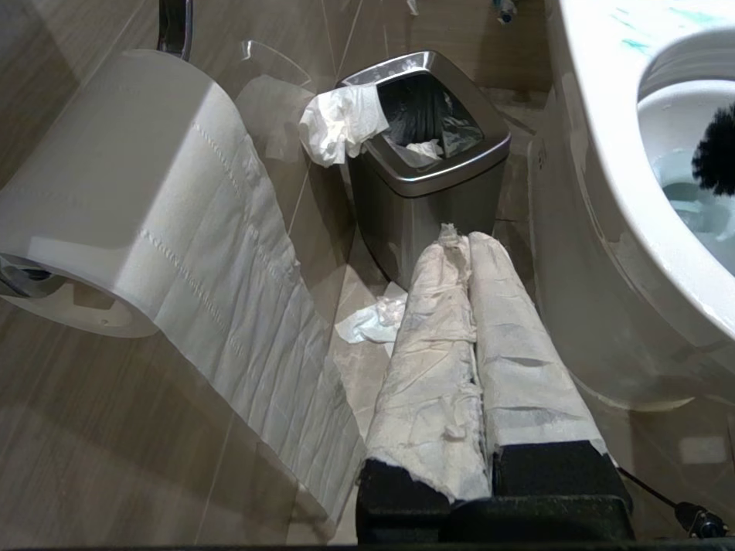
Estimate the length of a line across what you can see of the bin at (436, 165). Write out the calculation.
Actual size: about 22.3 cm
Opposite edges: (351, 181), (507, 152)
Size in the image = sqrt((507 - 351)^2 + (181 - 152)^2) = 159 px
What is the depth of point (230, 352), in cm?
24.9
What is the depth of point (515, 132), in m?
1.115
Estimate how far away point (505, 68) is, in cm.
115.0
